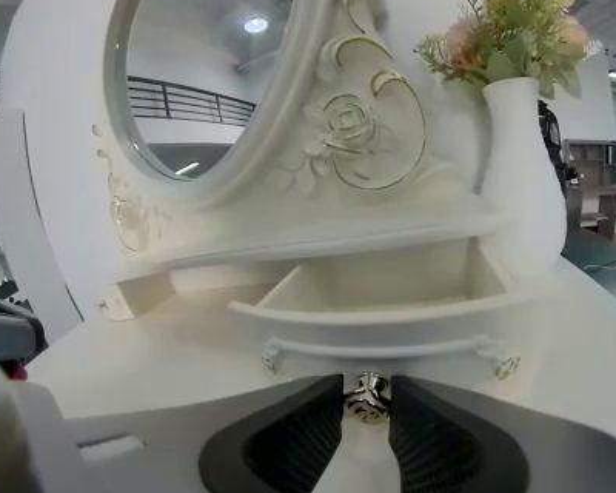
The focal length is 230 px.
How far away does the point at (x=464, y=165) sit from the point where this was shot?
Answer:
0.227 meters
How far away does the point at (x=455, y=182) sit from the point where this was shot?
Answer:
0.231 meters
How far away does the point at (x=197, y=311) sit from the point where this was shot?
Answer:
0.345 meters
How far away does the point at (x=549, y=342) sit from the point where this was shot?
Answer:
0.091 meters
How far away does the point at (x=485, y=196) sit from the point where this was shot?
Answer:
0.197 meters
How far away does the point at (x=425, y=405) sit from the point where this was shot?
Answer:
0.066 meters
